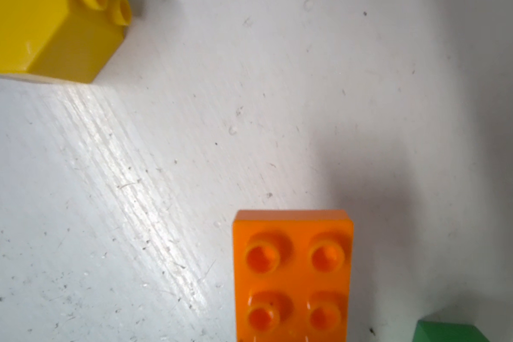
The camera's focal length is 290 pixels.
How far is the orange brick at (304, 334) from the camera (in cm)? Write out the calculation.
Real size ≈ 3.0 cm
Opposite edges: (236, 334), (346, 334)
Apparent size = 346 - 236 = 110 px
Distance = focal length · real size / apparent size = 290 · 3.0 / 110 = 7.9 cm
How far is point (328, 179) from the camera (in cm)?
11.7
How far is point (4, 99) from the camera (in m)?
0.11
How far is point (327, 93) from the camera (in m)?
0.11
